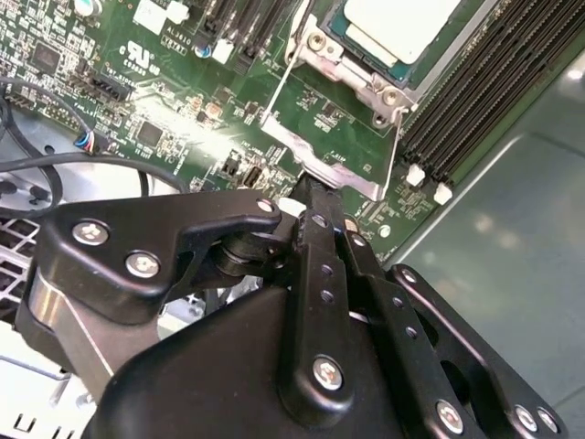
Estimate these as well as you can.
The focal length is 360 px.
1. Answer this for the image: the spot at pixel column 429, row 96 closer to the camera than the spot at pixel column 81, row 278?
no
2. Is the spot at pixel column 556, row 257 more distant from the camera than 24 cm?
no
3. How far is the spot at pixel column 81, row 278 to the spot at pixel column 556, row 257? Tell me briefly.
Roughly 16.3 cm.
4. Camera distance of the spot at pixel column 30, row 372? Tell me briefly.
Estimated at 16.4 cm.
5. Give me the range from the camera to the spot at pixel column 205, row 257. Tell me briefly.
Depth: 10.8 cm.
